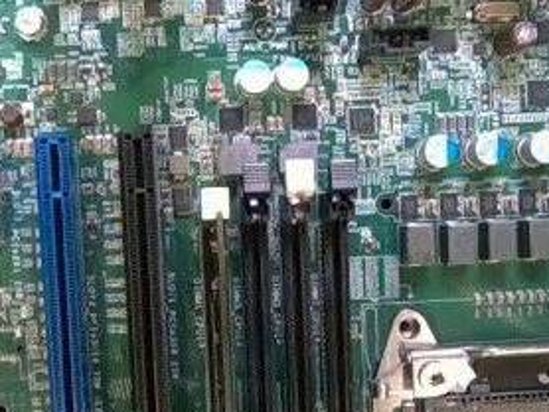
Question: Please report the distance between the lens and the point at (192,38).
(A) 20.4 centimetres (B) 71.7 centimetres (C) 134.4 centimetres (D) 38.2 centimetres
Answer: A

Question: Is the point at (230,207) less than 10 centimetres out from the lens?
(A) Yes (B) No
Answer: B

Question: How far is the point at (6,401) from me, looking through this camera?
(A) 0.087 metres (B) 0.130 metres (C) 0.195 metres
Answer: C

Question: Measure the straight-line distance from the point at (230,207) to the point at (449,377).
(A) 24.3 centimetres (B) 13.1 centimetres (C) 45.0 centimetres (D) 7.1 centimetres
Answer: D

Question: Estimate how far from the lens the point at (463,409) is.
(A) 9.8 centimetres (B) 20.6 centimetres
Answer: B

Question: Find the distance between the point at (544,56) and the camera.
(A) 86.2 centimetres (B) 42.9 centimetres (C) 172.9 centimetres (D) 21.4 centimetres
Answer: D

